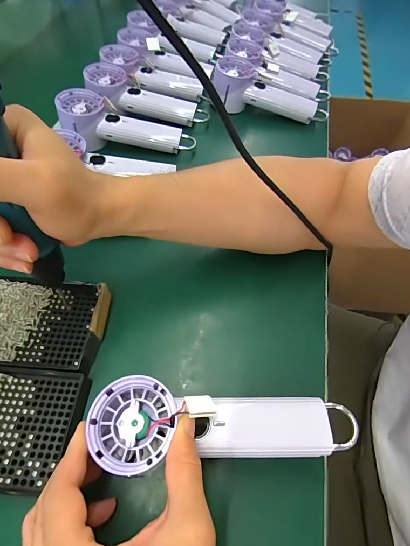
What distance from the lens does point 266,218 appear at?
281 mm

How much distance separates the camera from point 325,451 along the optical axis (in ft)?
0.740

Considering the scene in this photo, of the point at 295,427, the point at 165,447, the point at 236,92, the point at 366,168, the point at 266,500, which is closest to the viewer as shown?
the point at 165,447

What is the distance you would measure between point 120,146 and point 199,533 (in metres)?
0.459

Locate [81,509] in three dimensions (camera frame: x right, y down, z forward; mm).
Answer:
(-69, 132, 171)

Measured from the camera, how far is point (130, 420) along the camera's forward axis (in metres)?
0.222

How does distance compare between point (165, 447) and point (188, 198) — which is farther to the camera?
point (188, 198)

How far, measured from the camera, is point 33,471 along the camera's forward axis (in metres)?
0.233

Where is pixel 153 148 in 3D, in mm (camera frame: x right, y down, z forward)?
(-77, -185, 458)

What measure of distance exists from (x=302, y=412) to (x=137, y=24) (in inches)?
27.57

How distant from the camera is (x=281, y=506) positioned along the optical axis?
0.260 metres

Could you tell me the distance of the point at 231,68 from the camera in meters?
0.500

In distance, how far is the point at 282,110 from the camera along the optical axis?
0.503m

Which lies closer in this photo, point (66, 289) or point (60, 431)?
point (60, 431)

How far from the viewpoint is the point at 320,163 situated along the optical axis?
1.014 ft

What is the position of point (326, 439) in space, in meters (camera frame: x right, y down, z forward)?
(0.090, 0.123, 0.226)

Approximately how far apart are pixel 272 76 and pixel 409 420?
541 mm

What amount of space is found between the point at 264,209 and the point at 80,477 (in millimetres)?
237

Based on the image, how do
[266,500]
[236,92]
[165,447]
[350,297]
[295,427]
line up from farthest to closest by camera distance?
[350,297] > [236,92] > [266,500] > [295,427] > [165,447]

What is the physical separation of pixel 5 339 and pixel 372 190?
1.171 feet

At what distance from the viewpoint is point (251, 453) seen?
0.734 ft

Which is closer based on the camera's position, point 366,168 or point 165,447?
point 165,447

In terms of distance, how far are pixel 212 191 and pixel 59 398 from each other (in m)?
0.219
